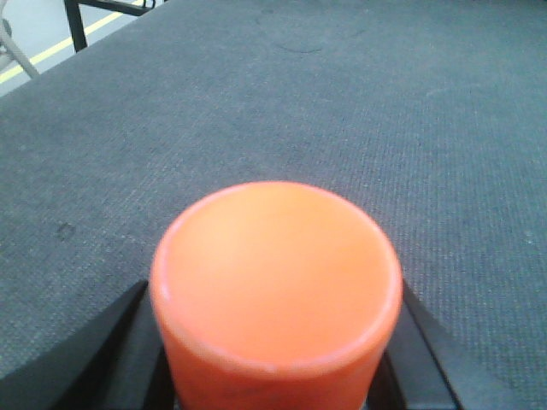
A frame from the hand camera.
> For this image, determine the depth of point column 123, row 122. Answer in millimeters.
roughly 223 millimeters
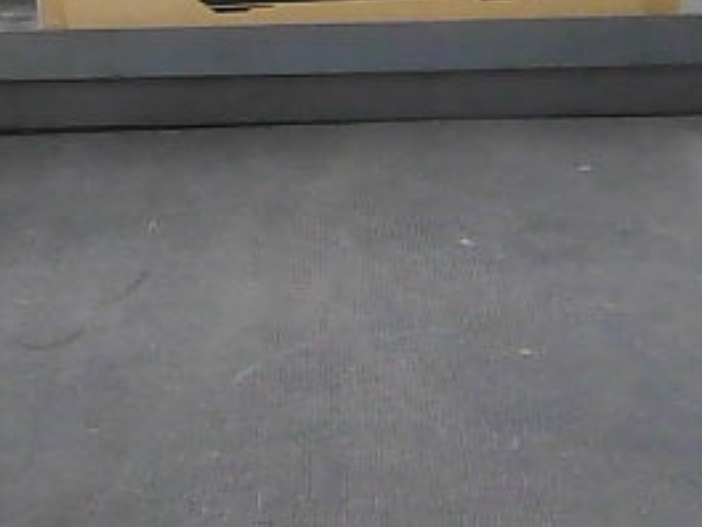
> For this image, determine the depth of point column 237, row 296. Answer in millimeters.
roughly 738 millimeters
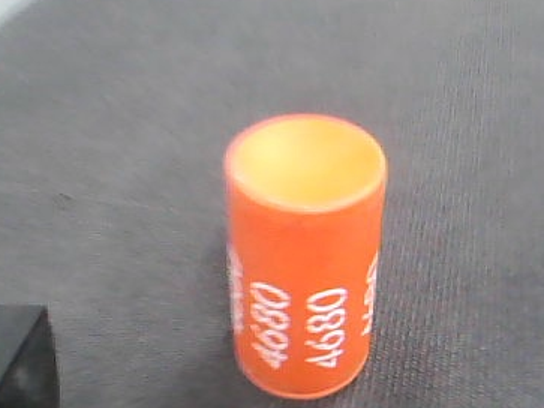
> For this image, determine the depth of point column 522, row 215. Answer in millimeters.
roughly 291 millimeters
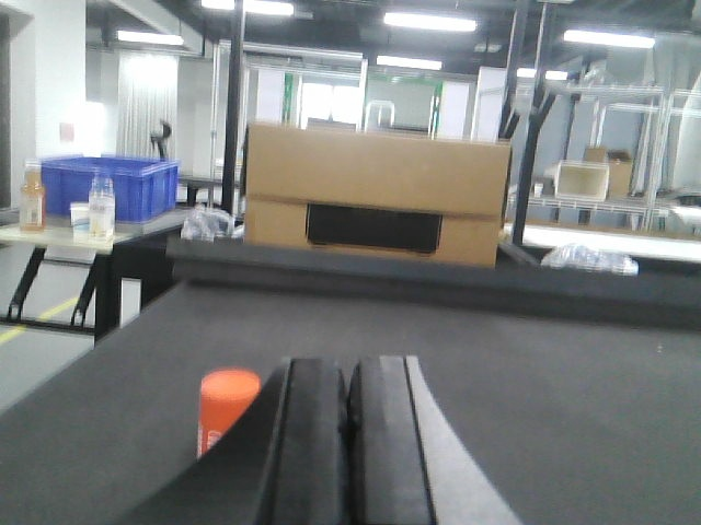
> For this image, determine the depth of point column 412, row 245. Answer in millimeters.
roughly 959 millimeters
